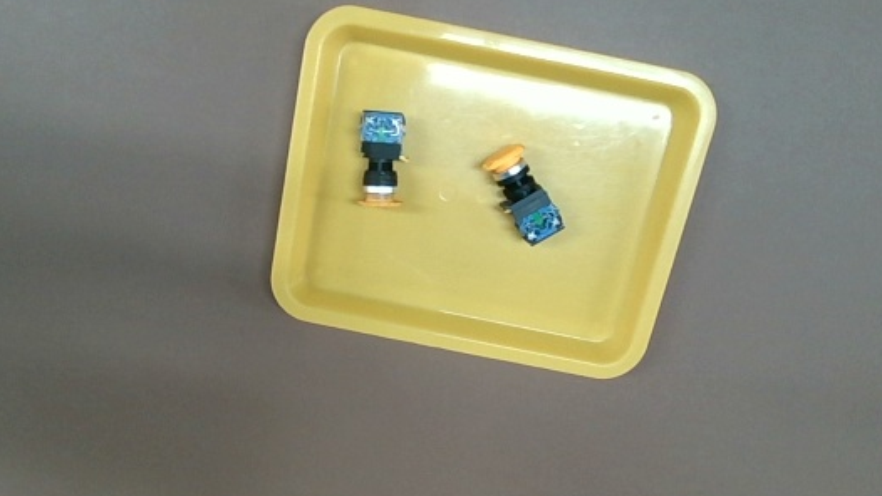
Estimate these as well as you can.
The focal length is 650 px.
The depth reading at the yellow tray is 582 millimetres.
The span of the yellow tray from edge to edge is 332 millimetres.
